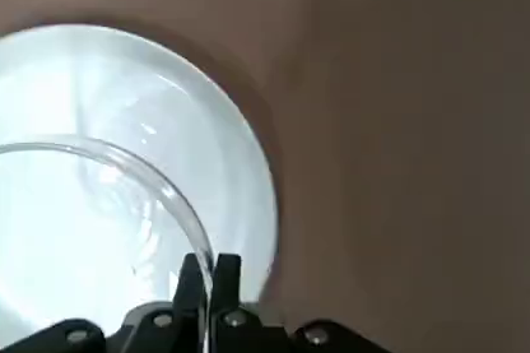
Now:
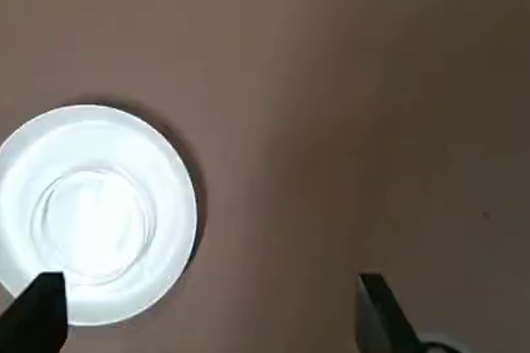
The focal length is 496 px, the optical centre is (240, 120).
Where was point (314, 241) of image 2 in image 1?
[464, 138]
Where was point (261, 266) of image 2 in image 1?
[390, 204]
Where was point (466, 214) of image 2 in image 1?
out of view
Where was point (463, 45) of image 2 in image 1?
out of view
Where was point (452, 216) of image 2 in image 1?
out of view
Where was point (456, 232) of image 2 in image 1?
out of view
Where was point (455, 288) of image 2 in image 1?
out of view
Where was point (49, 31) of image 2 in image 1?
out of view
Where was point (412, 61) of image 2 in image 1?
out of view
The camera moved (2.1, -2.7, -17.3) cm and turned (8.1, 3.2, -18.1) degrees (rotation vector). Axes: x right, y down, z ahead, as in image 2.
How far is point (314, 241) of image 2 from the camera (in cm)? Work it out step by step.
Match in image 1: (464, 138)
Lens distortion: small
Without the rotation = (464, 138) rotated by (-8.1, -3.2, 18.1) degrees = (409, 272)
Disparity in x = 409 - 314 = 95 px
Pixels from centre = 409 - 240 = 169 px
Depth = (focal length * move right - pixels from centre * move ahead) / disparity = (496 * 2.1 - 169 * (-17.3)) / 95 = (1041.6 - (-2923.7)) / 95 = 3965.3 / 95 = 41.7 cm
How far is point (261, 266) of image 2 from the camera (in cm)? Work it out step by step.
Match in image 1: (390, 204)
Lens distortion: small
Without the rotation = (390, 204) rotated by (-8.1, -3.2, 18.1) degrees = (321, 316)
Disparity in x = 321 - 261 = 60 px
Pixels from centre = 321 - 240 = 81 px
Depth = (focal length * move right - pixels from centre * move ahead) / disparity = (496 * 2.1 - 81 * (-17.3)) / 60 = (1041.6 - (-1401.3)) / 60 = 2442.9 / 60 = 40.7 cm
